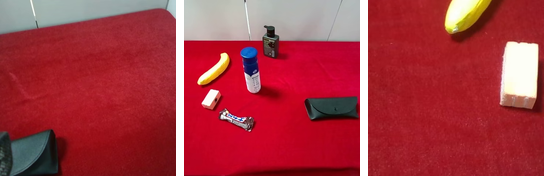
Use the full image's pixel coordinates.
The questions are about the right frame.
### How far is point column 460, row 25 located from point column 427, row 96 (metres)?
0.086

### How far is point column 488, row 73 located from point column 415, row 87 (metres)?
0.080

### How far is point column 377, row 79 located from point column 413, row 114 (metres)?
0.058

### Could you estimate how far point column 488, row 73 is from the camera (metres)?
0.411

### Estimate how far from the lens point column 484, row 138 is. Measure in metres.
0.376

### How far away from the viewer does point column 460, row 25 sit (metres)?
0.411

